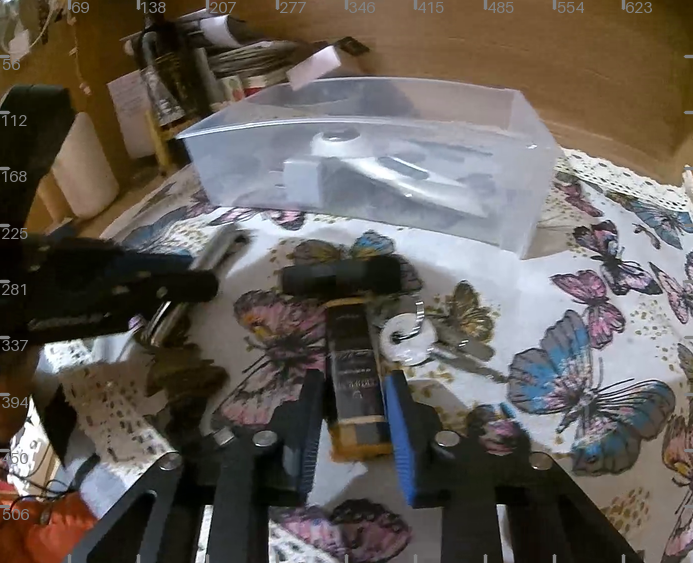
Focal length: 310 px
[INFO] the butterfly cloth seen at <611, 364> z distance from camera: 11.2 cm
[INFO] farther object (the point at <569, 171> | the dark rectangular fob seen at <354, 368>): The point at <569, 171>
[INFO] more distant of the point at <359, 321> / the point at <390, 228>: The point at <390, 228>
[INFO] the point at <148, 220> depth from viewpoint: 25.5 cm
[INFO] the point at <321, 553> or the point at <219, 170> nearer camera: The point at <321, 553>
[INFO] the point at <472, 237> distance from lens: 18.4 cm
